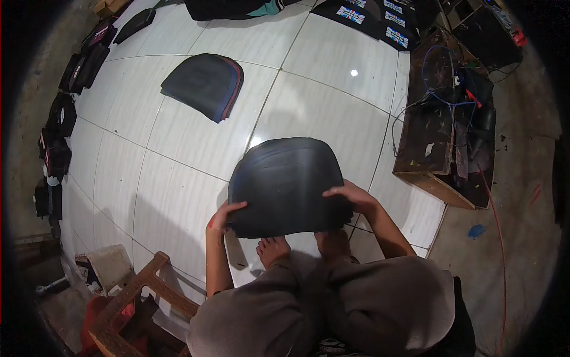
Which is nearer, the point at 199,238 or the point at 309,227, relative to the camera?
the point at 309,227

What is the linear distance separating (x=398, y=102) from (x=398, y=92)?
0.044m

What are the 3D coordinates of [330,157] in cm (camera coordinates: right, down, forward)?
(11.3, -6.4, 47.2)

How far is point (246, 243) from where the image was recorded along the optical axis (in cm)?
54.5

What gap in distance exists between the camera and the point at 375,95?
1.733 ft

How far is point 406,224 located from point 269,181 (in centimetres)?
50.7

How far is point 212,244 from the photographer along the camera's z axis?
42.2 cm

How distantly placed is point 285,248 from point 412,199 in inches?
18.56

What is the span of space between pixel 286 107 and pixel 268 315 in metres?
0.522

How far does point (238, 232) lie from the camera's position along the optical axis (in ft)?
1.579

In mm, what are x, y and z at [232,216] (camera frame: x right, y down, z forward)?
(-148, 94, 472)

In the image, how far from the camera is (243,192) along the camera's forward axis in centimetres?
47.8

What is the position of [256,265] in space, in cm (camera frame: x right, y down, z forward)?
(-10.2, 27.5, 55.3)

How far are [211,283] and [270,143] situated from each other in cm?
41.4

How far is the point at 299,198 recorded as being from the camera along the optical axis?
47.8 centimetres

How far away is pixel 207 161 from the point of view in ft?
1.765

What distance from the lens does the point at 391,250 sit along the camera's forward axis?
1.240 feet

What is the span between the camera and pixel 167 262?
0.559m

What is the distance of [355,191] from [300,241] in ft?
0.828
